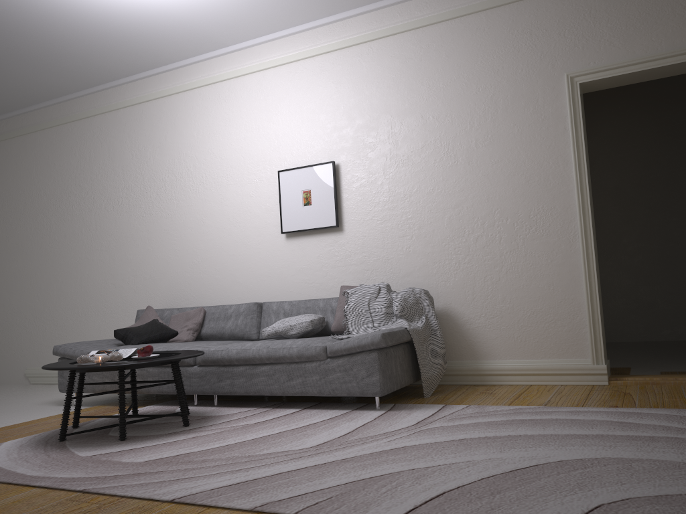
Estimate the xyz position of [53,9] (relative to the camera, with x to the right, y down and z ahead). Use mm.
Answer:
(-2518, -2002, 4775)

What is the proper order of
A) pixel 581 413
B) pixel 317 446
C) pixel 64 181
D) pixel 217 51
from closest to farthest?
pixel 317 446 → pixel 581 413 → pixel 217 51 → pixel 64 181

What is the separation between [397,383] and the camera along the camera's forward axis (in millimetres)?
3898

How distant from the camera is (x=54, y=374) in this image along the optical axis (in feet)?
21.6

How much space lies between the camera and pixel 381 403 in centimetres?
404

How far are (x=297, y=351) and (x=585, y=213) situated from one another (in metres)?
2.26

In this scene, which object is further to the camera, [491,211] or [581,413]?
[491,211]

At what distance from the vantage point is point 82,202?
21.4 feet

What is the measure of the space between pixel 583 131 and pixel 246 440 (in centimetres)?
313

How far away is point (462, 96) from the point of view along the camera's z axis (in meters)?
4.71

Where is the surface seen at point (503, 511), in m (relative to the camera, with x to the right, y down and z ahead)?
(0.43, 0.81, 1.89)

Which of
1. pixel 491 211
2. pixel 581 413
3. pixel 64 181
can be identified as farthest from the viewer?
pixel 64 181

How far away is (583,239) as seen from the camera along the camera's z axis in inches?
167

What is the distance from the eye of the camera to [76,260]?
21.5ft

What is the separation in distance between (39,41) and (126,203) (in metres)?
1.70

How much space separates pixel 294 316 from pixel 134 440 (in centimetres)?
180

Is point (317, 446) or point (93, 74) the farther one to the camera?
point (93, 74)

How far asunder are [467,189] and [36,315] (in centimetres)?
519

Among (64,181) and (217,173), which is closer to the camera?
(217,173)

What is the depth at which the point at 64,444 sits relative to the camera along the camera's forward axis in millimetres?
3336

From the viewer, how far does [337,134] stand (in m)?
5.18

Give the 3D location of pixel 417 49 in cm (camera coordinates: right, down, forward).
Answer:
(41, -171, 489)

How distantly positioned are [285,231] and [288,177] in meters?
0.49
